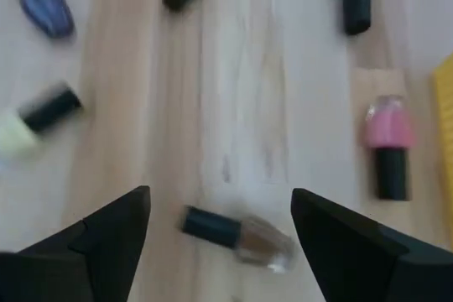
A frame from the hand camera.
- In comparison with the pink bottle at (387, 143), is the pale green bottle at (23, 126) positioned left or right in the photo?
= left
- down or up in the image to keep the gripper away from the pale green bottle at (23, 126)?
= down
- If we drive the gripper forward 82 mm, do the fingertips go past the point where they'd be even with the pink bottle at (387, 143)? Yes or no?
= Yes.
